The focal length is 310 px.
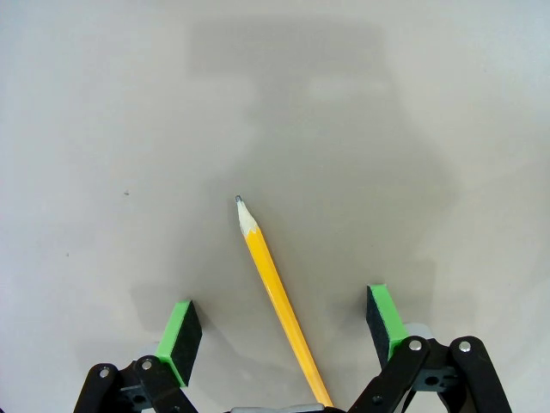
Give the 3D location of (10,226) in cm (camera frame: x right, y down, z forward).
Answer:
(-16.1, 0.8, 13.9)

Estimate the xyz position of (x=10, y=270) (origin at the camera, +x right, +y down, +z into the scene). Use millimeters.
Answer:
(-177, 38, 150)

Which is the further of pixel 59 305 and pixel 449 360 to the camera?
pixel 59 305

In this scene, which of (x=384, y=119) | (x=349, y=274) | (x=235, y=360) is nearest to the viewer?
(x=384, y=119)

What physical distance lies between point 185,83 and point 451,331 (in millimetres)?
185

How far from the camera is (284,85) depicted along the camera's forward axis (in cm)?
11.3

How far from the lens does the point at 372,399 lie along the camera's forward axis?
7.4 cm

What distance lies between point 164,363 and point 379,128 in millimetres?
121

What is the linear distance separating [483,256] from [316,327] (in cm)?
9.4

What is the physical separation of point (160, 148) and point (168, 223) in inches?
1.32

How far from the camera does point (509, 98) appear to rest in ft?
0.356

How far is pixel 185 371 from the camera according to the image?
109mm

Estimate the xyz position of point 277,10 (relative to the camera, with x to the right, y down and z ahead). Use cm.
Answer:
(0.0, -7.9, 10.4)

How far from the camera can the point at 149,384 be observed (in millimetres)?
81

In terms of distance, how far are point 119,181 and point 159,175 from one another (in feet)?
0.069

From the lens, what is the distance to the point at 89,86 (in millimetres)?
114

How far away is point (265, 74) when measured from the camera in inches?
4.42

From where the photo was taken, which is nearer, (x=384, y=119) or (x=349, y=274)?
(x=384, y=119)

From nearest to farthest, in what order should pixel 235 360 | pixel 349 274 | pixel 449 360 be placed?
pixel 449 360 < pixel 349 274 < pixel 235 360

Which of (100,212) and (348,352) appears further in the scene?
(348,352)

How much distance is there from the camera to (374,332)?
0.123 metres

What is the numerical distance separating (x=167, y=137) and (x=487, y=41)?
5.82 inches

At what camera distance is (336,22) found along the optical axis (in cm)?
10.4
